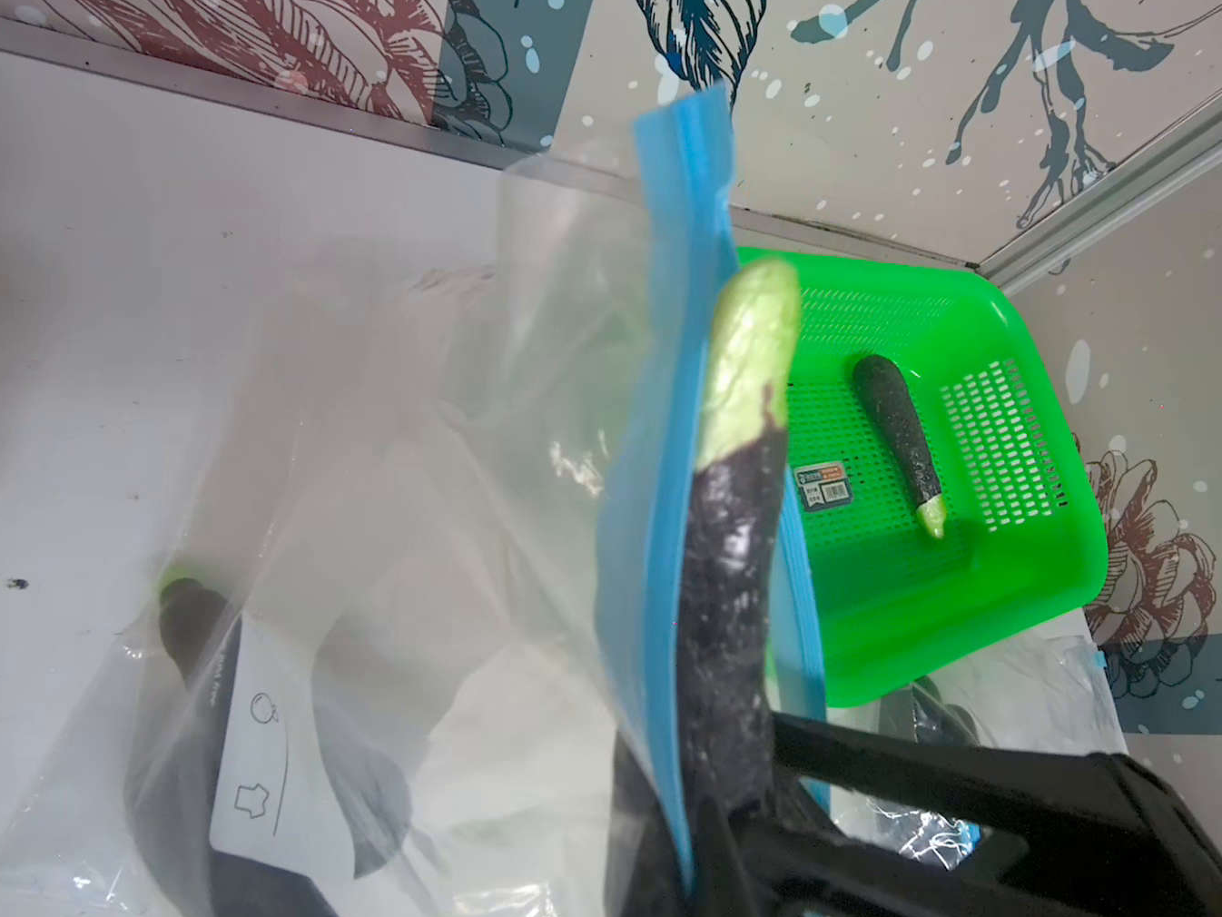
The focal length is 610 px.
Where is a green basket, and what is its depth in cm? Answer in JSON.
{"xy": [917, 599], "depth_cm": 49.5}
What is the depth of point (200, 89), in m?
0.366
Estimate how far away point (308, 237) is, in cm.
35.8
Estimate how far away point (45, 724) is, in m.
0.246
